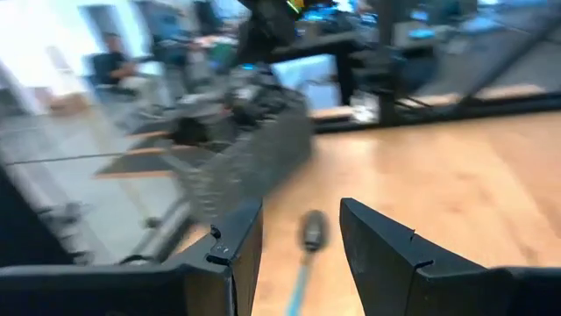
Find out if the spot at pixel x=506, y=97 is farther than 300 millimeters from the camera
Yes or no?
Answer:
Yes
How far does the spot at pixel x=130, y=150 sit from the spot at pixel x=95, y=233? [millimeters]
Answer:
Estimated: 1597 millimeters.
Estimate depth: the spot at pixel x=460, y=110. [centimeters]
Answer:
Roughly 62.6 centimeters from the viewpoint.
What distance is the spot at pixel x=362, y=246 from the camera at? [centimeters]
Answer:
Close to 8.4 centimeters.
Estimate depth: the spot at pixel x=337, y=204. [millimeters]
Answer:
I'd estimate 480 millimeters.
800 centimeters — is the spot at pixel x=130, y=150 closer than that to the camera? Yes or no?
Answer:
Yes
